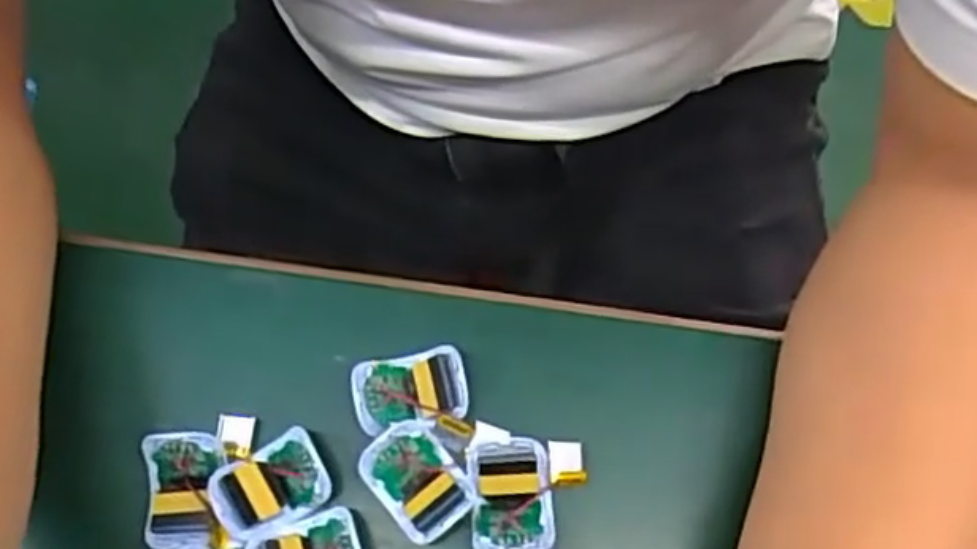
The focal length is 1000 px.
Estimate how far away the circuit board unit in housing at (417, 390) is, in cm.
38.2
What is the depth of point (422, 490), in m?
0.366
